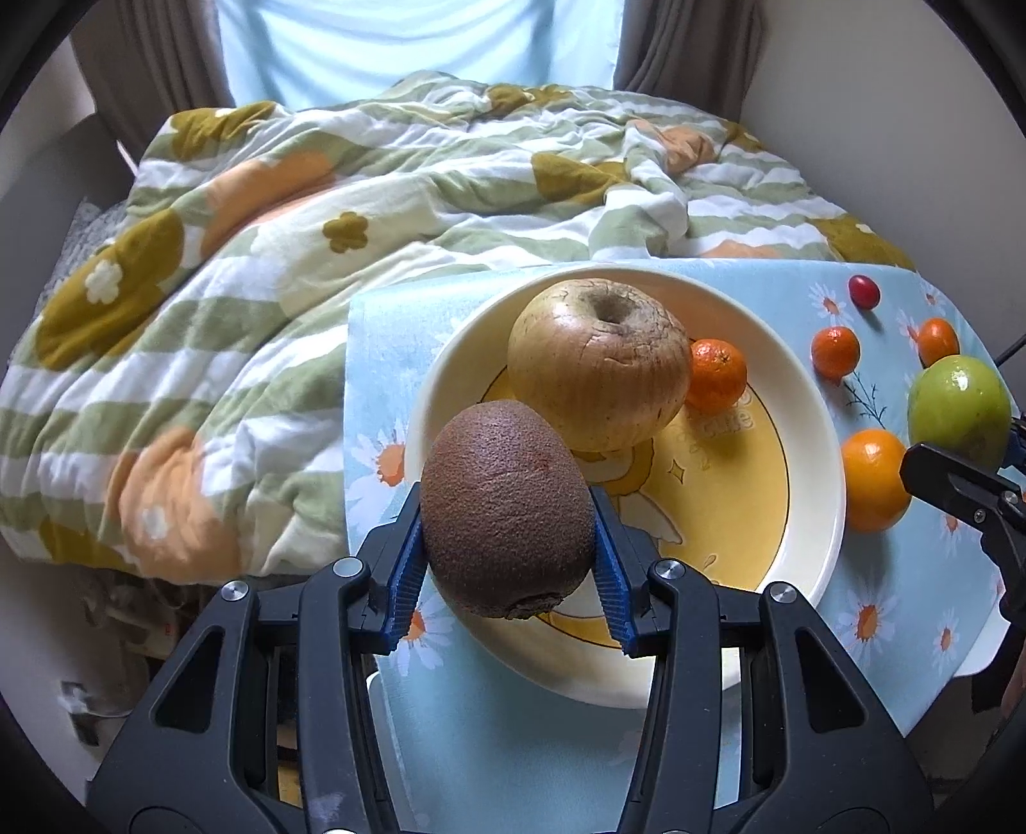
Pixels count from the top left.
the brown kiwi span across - 0.05m
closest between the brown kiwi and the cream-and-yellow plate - The brown kiwi
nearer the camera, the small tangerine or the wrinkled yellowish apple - The wrinkled yellowish apple
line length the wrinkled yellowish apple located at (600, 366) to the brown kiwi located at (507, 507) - 0.06m
